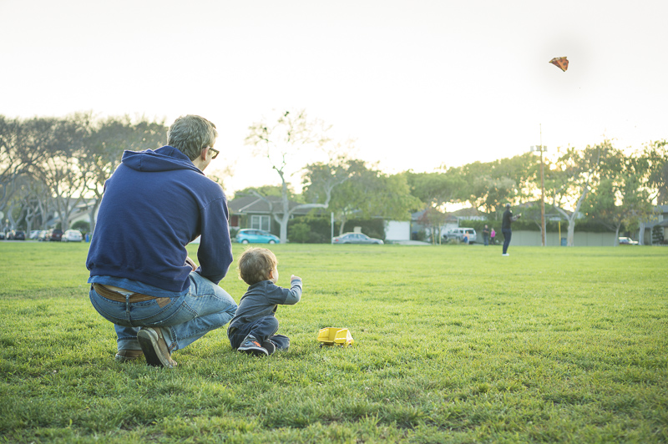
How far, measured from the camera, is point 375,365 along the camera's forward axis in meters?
3.16

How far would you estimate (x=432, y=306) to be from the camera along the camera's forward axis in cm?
562

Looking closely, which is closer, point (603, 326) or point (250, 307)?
point (250, 307)

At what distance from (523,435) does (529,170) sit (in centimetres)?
6112

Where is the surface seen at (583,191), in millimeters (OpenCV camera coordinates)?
(23658, -2893, 44500)

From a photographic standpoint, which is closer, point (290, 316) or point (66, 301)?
point (290, 316)

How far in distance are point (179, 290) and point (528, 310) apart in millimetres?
4043

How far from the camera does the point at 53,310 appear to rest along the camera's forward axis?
5293 millimetres

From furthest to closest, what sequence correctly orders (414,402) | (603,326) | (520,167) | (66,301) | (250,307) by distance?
(520,167) → (66,301) → (603,326) → (250,307) → (414,402)

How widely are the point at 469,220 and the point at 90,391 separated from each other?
54520 mm

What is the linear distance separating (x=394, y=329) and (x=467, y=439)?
7.49 ft

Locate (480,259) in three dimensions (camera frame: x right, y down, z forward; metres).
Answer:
(4.64, 1.20, 14.84)

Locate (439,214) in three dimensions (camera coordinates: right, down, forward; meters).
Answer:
(10.41, -0.70, 46.22)

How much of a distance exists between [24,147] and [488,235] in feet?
119

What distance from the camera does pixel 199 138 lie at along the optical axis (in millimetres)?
3092

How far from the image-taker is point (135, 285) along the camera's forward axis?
109 inches

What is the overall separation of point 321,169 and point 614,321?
3909 cm

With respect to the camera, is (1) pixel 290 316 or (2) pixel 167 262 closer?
(2) pixel 167 262

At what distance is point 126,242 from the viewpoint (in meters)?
2.75

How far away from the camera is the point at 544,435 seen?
2.04m

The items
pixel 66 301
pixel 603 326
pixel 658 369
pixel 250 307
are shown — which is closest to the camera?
pixel 658 369

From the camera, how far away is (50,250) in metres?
20.7

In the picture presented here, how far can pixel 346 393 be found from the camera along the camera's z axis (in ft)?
8.45
